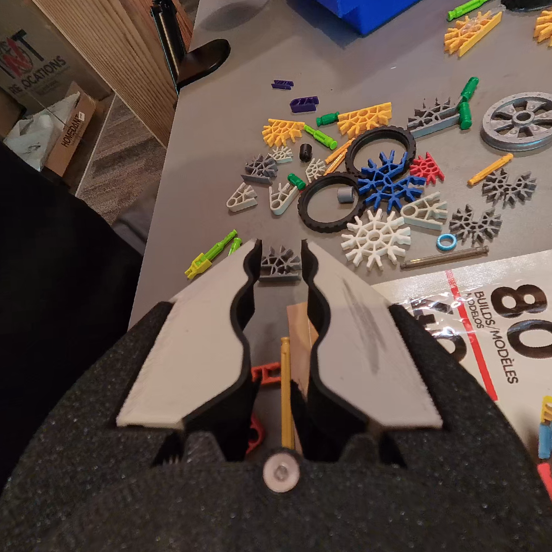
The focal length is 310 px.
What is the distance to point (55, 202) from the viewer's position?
255 mm

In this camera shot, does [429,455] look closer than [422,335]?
Yes

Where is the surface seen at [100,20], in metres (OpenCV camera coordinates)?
(-0.319, -0.465, 0.569)

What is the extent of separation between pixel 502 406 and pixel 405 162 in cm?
13.4

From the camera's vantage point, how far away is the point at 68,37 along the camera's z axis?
59.3 cm

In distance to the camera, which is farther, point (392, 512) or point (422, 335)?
point (422, 335)

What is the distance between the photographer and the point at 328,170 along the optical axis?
0.693 ft

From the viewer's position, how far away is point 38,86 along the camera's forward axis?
7.901ft

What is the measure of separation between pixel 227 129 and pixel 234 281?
0.231 metres

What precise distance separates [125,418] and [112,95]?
308.2cm

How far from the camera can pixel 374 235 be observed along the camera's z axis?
0.572 ft

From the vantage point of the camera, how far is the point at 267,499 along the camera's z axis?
0.159 ft

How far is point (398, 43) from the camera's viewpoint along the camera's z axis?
0.243 meters

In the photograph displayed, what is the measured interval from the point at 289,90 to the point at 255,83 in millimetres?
49

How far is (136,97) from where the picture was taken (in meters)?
0.693

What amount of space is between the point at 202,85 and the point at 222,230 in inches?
8.42

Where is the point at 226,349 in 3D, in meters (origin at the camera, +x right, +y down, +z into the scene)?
(-0.013, 0.019, 0.079)

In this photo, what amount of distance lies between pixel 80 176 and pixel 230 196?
90.07 inches

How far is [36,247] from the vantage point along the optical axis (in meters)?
0.221

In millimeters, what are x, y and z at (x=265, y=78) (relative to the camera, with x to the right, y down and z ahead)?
(-10, -192, 299)
